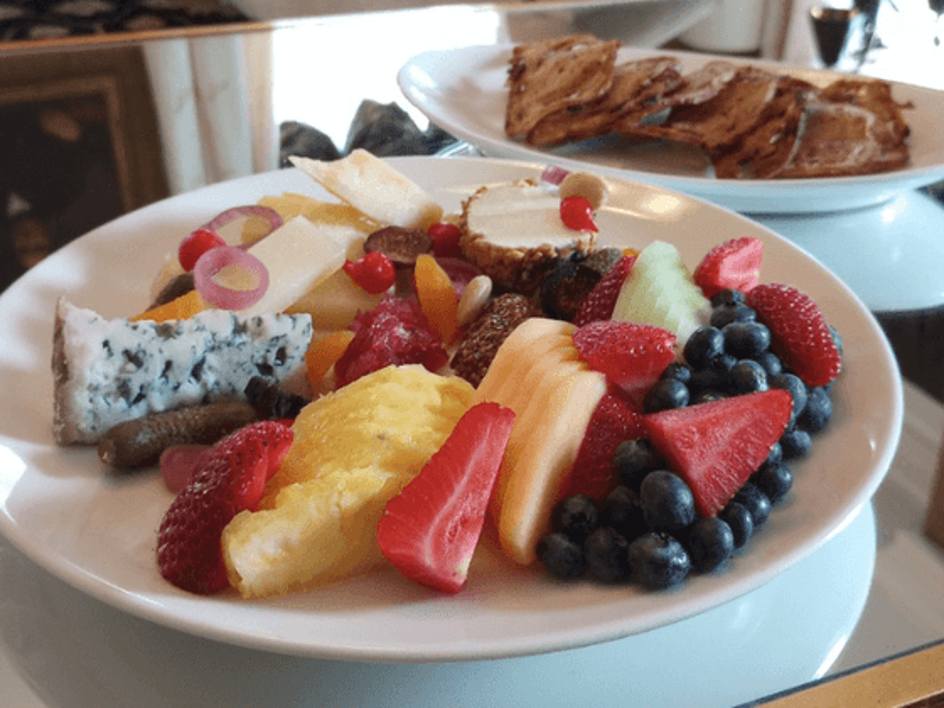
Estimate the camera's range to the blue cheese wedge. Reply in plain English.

Looks like 0.34 metres.

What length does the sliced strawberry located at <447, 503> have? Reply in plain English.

Looks like 0.04 metres.

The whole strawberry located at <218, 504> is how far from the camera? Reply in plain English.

Approximately 0.28 metres.

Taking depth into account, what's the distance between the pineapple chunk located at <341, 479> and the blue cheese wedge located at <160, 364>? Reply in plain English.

Around 0.07 metres.

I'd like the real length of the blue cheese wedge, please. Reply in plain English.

It comes to about 0.07 metres.

